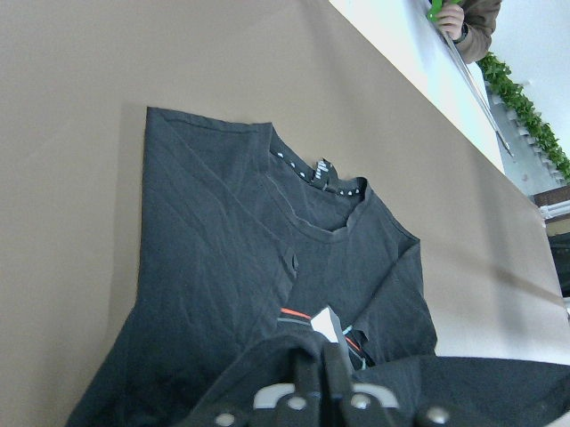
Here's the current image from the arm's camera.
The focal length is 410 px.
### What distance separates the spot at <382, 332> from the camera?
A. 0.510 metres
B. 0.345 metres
A.

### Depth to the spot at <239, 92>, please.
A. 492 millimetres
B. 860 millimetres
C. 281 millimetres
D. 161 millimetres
A.

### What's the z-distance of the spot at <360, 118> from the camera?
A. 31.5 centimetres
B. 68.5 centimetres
B.

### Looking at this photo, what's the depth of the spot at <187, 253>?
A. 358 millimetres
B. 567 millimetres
A.

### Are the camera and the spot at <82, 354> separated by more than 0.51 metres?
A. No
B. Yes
A.

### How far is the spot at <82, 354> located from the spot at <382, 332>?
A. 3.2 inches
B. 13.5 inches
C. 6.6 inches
B.

